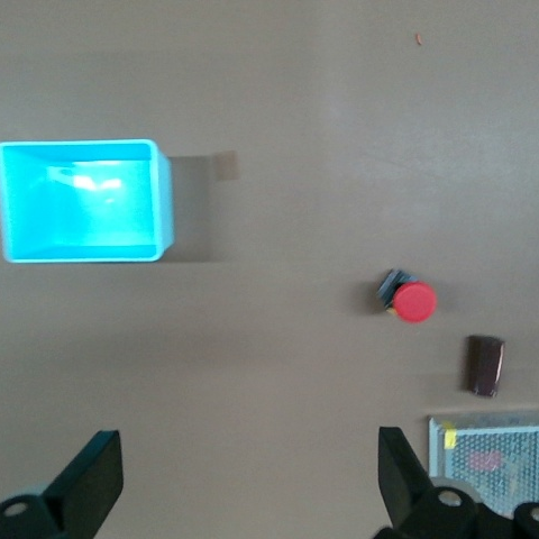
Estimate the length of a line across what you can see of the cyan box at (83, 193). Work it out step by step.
Physical size ≈ 11.1 cm
Edge pixels: (82, 140), (85, 261)
Size in the image = √((85 - 82)² + (261 - 140)²) = 121 px
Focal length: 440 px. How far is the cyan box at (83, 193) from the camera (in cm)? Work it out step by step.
Depth = focal length × physical size / size in the image = 440 × 11.1 / 121 = 40.4 cm
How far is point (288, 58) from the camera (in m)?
0.434
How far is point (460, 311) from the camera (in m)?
0.468
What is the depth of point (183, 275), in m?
0.468
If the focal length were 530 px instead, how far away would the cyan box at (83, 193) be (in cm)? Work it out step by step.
Depth = focal length × physical size / size in the image = 530 × 11.1 / 121 = 48.6 cm
